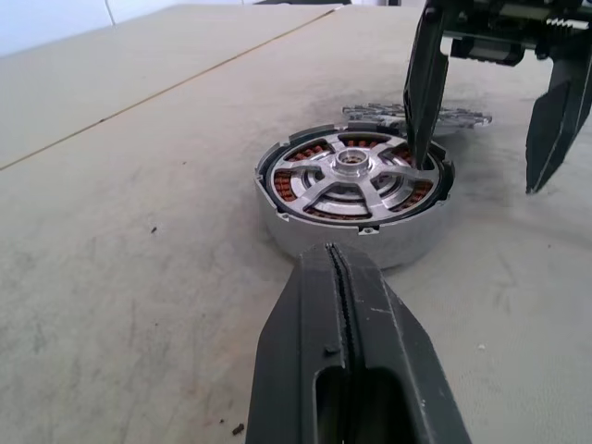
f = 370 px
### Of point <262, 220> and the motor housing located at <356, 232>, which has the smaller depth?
The motor housing located at <356, 232>.

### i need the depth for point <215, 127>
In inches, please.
10.1 in.

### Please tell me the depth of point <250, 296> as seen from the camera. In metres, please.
0.138 m.

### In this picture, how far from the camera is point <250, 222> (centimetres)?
17.2 cm.

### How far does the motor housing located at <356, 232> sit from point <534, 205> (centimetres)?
9.3 cm.

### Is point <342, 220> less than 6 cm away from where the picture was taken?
No.

